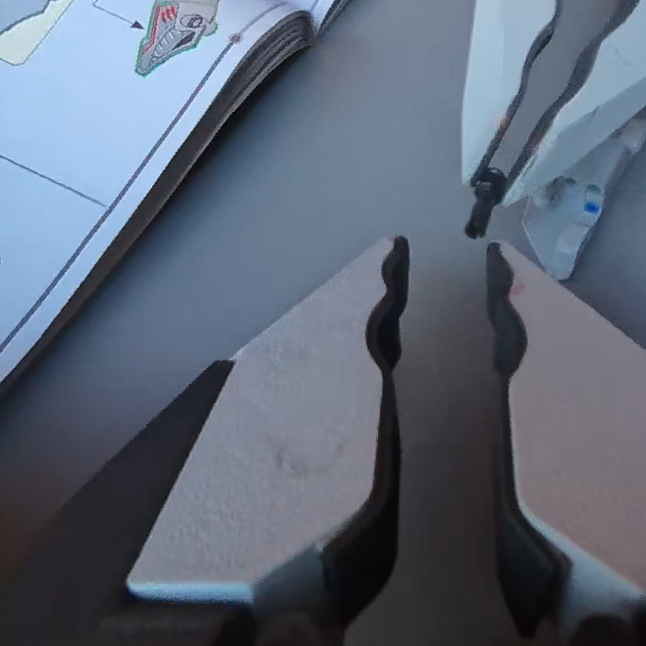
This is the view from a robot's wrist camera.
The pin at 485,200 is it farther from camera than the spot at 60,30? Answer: nope
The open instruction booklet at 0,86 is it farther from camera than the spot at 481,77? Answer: yep
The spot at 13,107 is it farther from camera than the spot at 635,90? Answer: yep
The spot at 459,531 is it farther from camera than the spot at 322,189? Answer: nope
